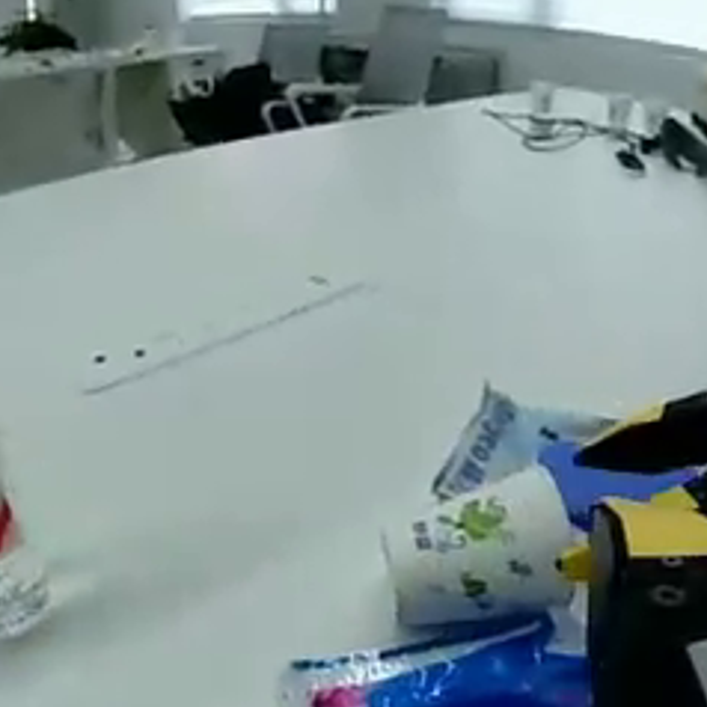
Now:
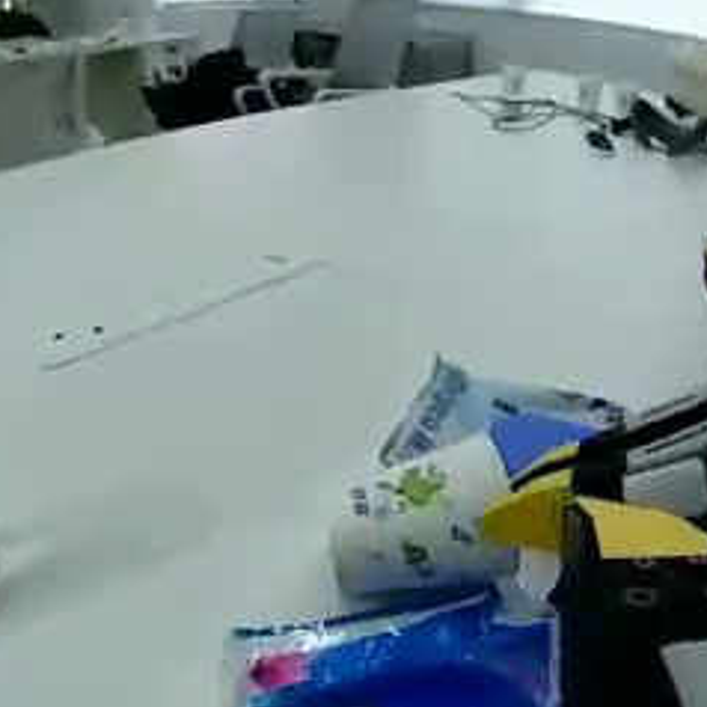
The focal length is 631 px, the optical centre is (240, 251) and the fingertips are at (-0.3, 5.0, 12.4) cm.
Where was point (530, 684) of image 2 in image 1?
out of view
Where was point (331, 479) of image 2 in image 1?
[381, 509]
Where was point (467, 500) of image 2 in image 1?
[528, 533]
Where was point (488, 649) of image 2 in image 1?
[543, 678]
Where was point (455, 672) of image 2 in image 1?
[511, 702]
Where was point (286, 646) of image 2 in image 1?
[343, 677]
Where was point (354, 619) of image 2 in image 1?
[410, 650]
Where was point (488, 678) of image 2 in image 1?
out of view
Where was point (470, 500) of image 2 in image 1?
[531, 533]
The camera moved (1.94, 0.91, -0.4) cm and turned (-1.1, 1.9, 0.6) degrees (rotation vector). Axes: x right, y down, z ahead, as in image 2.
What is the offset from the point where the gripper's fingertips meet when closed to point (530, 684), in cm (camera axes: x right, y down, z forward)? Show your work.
In image 1: out of view, so can't triangulate
Estimated depth ≈ 19.0 cm
Right of the camera ≈ 11.7 cm
Down from the camera ≈ 17.5 cm
From the fingertips = (right, down, depth) - fingertips = (11.7, 17.5, 19.0) - (-0.3, 5.0, 12.4) = (12.0, 12.5, 6.6) cm
Between the fingers? no
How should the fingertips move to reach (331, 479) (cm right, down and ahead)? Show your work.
In image 1: (381, 509)
Lens distortion: too large to triangulate
Estimated depth ≈ 34.8 cm
Right of the camera ≈ 5.3 cm
Down from the camera ≈ 13.3 cm
From the fingertips = (right, down, depth) - fingertips = (5.3, 13.3, 34.8) - (-0.3, 5.0, 12.4) = (5.6, 8.3, 22.4) cm
Between the fingers? no
